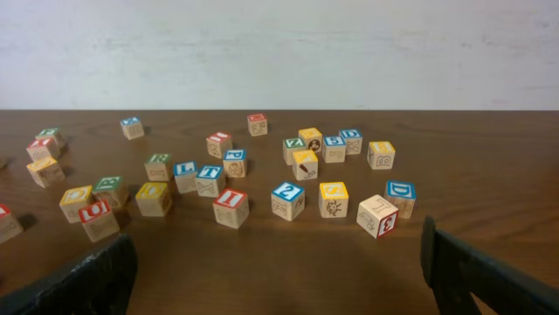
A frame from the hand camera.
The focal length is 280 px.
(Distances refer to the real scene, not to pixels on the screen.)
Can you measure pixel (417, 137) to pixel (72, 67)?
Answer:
722 mm or so.
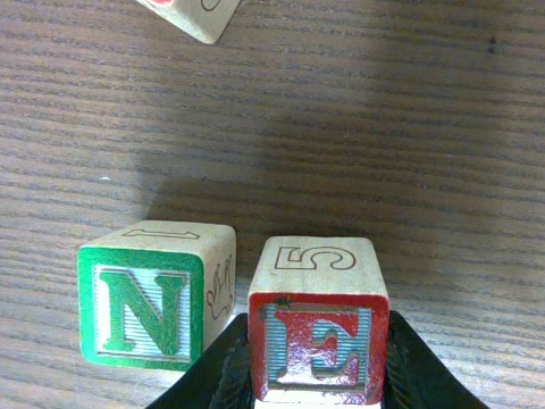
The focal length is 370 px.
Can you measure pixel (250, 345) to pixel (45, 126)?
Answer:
90 mm or so.
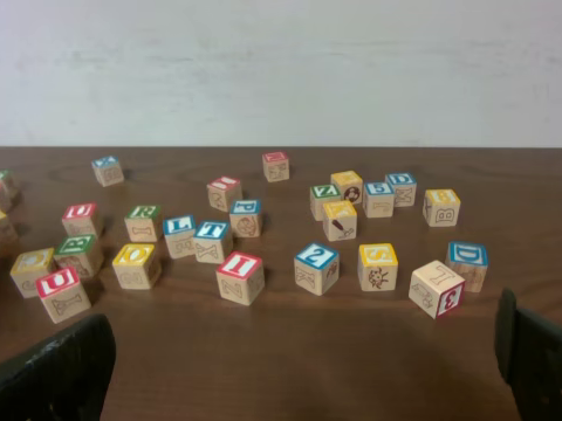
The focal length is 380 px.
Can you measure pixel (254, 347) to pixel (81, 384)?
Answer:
222 mm or so.
